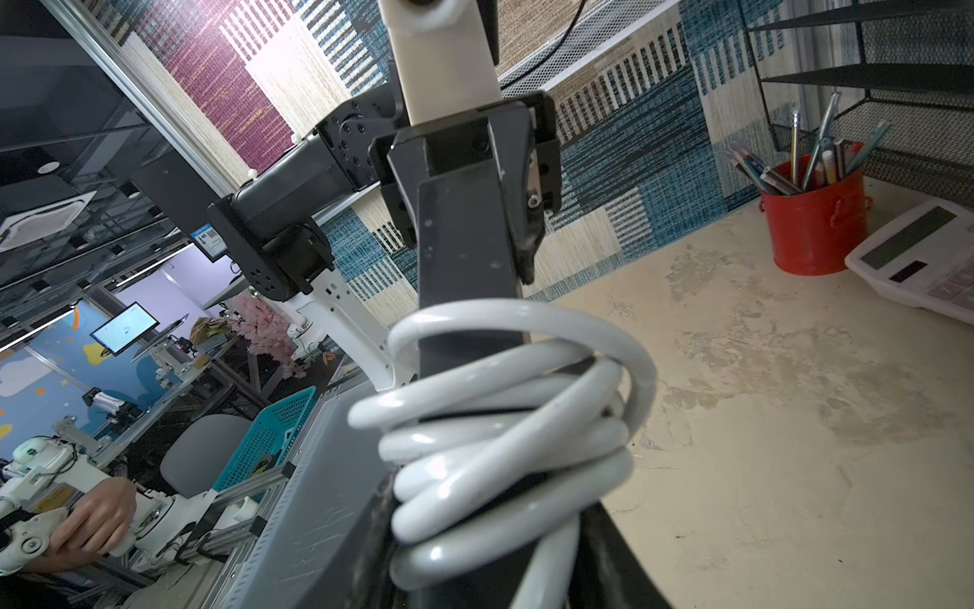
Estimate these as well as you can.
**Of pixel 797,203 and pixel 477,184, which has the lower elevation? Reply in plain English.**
It's pixel 797,203.

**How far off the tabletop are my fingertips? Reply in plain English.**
The tips are 316 millimetres up.

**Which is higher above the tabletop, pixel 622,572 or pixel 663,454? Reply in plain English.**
It's pixel 622,572.

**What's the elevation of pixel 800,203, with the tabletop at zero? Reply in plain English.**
It's 105 millimetres up.

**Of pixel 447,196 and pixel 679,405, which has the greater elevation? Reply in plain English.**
It's pixel 447,196.

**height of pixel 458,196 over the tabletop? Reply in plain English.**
It's 371 millimetres up.

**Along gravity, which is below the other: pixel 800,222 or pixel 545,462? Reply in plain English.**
Pixel 800,222 is lower.

